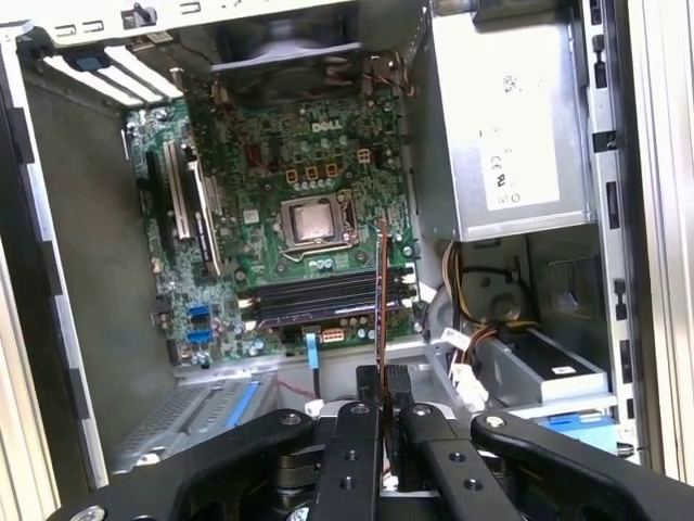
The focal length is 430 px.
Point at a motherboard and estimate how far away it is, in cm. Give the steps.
Position in the image: (264, 201)
Opposite edges: (147, 232), (407, 195)
Apparent size = sqrt((407 - 147)^2 + (232 - 195)^2) = 263 px
Physical size ≈ 24.4 cm
Distance = focal length * physical size / apparent size = 430 * 24.4 / 263 = 39.9 cm
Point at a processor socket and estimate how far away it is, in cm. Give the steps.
Position in the image: (317, 221)
Opposite edges: (281, 228), (355, 217)
Apparent size = sqrt((355 - 281)^2 + (228 - 217)^2) = 75 px
Physical size ≈ 6.8 cm
Distance = focal length * physical size / apparent size = 430 * 6.8 / 75 = 39.0 cm
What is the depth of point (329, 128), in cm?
38.7
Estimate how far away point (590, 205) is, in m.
0.249
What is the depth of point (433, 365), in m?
0.360
